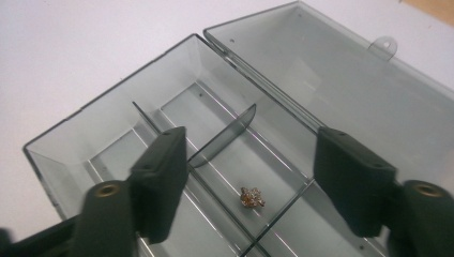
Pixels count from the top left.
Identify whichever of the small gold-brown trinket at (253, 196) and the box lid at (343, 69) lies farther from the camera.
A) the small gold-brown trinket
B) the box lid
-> B
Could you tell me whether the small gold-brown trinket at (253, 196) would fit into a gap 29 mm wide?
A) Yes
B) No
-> A
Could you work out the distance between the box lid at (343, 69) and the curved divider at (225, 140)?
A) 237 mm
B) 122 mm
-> B
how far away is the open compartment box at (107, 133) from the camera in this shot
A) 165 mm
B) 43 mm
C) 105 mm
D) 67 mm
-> A
